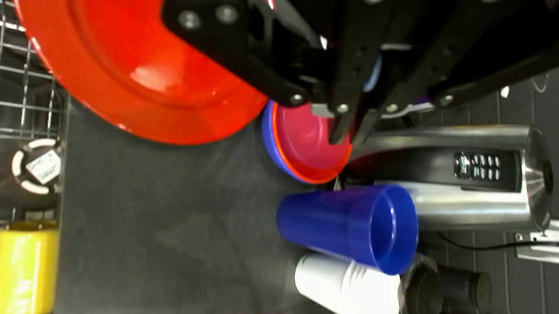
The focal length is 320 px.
- What distance separates point (281,218) from the camera? (in inches)
- 15.3 inches, roughly.
- What distance separates point (310,219) from the camera? (in inches)
- 13.7 inches, roughly.
- What distance separates point (278,229) from the camera? (in inches)
- 15.6 inches, roughly.
- Quick check: how far is point (278,229) from point (310,219)? (in inches)
- Estimated: 2.5 inches.
